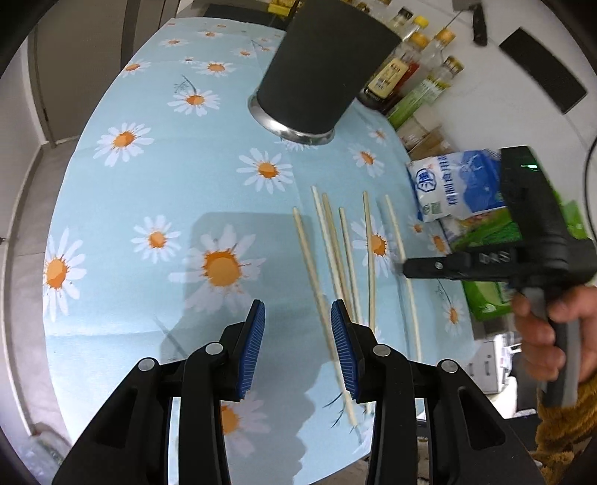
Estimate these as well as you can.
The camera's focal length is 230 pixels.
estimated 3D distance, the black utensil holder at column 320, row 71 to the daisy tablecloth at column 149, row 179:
17.9 cm
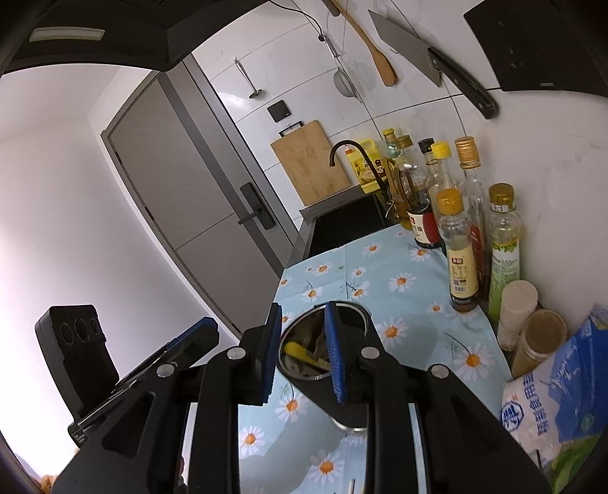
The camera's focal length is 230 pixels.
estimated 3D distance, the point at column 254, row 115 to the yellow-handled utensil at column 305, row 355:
109.9 cm
